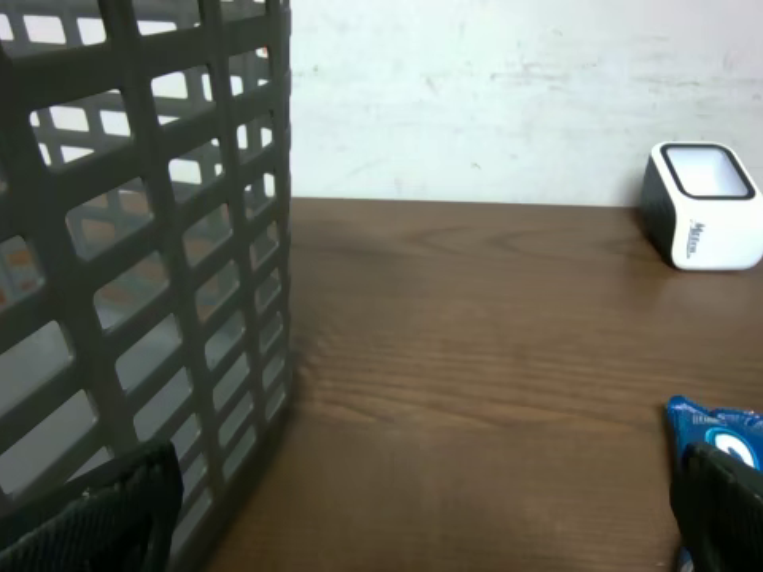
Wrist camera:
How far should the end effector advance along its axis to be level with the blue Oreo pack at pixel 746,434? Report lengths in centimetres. 14.7 cm.
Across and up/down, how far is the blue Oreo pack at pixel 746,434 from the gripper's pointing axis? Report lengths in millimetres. Right 179 mm, down 125 mm.
